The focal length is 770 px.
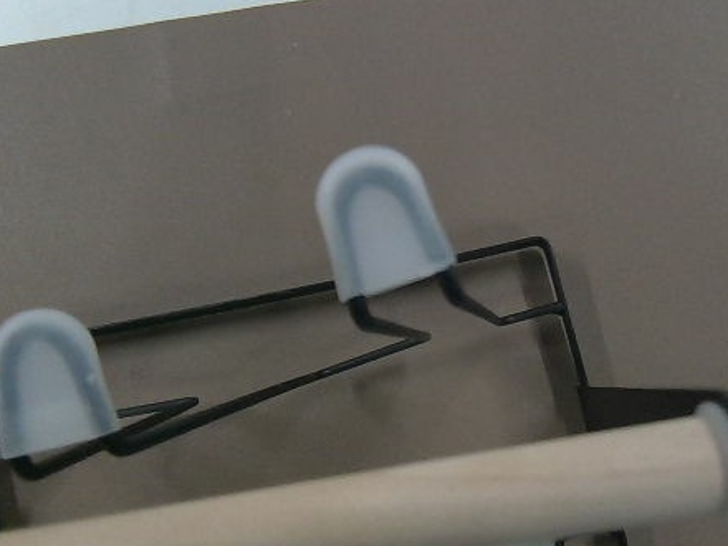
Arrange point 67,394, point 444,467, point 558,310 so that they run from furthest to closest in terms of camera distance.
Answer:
point 558,310 > point 67,394 > point 444,467

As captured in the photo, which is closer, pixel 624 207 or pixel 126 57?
pixel 624 207

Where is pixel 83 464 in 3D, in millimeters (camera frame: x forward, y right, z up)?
(295, -106, -73)

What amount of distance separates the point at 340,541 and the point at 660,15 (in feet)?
0.864

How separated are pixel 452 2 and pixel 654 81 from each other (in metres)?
0.084

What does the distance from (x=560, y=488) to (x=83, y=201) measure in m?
0.263

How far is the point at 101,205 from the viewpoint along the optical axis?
1.031 ft

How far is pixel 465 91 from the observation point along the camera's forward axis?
0.985ft

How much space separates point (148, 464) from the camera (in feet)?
0.957

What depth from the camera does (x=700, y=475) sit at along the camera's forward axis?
9.6cm

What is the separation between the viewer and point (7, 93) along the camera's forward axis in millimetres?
327

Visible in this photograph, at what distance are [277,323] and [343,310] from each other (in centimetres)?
2.6

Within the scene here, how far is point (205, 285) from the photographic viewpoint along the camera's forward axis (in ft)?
0.994

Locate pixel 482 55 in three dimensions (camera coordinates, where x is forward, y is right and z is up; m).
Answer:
(0.302, 0.046, 0.085)

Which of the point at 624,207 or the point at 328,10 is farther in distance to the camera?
the point at 328,10

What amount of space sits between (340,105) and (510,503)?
0.757 ft

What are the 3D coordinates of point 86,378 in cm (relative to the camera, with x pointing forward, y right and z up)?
(12.8, -4.5, -1.7)

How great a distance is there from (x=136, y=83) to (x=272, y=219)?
0.262 feet

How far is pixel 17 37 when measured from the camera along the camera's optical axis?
443mm

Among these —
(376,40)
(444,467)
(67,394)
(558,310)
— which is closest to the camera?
(444,467)

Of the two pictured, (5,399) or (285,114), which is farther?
(285,114)

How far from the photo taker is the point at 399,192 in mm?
126

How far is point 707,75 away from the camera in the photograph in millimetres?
288
